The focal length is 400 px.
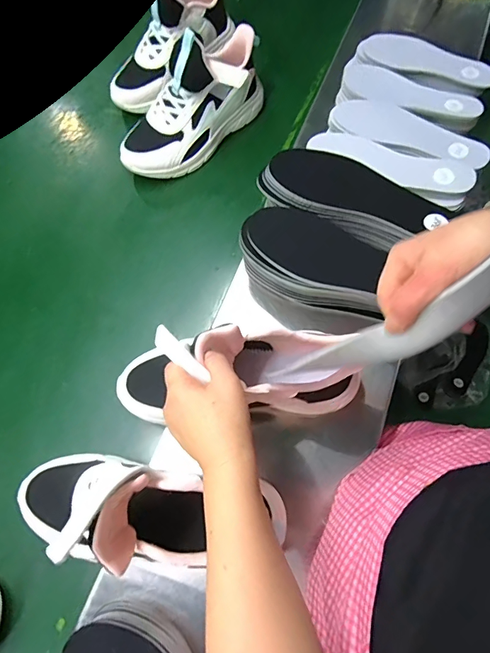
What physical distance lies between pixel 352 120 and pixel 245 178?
0.600ft

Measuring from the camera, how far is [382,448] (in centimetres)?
43.6

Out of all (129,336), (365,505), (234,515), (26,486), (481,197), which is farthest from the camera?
(481,197)

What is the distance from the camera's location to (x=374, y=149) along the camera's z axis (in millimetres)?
563

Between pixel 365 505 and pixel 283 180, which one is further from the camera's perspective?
pixel 283 180

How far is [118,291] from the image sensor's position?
1.840ft

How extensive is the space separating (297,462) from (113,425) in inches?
9.75

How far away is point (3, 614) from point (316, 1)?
1.211 meters

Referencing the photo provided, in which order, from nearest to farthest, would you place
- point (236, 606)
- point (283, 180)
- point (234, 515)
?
point (236, 606) → point (234, 515) → point (283, 180)

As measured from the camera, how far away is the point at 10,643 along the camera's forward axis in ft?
1.398

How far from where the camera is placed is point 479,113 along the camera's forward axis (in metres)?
0.574

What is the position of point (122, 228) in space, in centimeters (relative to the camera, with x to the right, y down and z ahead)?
(-18.4, -14.8, 59.6)

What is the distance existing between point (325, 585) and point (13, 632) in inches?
13.82

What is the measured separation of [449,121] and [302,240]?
31.6 cm

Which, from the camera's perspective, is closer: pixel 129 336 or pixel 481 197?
pixel 129 336

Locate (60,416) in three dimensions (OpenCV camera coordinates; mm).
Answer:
(-234, 114, 504)

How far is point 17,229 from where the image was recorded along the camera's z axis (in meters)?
0.613

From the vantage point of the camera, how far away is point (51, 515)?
39.8 cm

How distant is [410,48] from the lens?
0.631m

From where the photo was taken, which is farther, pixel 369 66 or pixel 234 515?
pixel 369 66

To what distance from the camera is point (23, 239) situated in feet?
1.985

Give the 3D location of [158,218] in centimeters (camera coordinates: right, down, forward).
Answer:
(-13.3, -16.6, 60.8)

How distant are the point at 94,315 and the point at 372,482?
407mm
